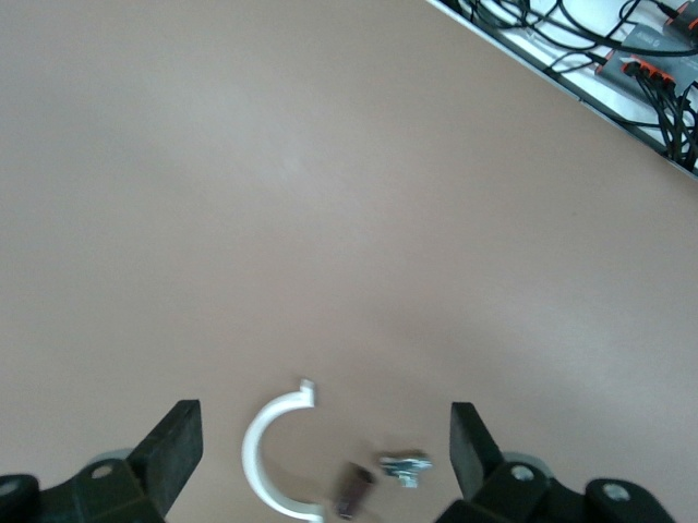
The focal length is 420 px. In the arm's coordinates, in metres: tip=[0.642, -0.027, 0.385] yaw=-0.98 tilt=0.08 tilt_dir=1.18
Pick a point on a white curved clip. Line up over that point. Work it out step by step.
White curved clip: at (289, 402)
Going straight down, the gripper lands at: (358, 306)
Gap right in the image: about -0.090 m
Gap up in the image: about -0.124 m
Image right, in the arm's axes = (cos(yaw), sin(yaw)) = (cos(-0.98), sin(-0.98)) = (0.557, -0.830)
Image up, in the arm's axes = (-sin(yaw), cos(yaw)) = (0.830, 0.557)
Move = gap right * image right + gap up * image up = -0.090 * (0.557, -0.830) + (-0.124) * (0.830, 0.557) = (-0.153, 0.006) m
Target = tip + move = (0.642, -0.027) + (-0.153, 0.006) = (0.489, -0.021) m
Length of the move = sqrt((-0.153)^2 + 0.006^2) = 0.153 m
Lined up before the move (within 0.02 m)? 0.153 >= 0.02, so no
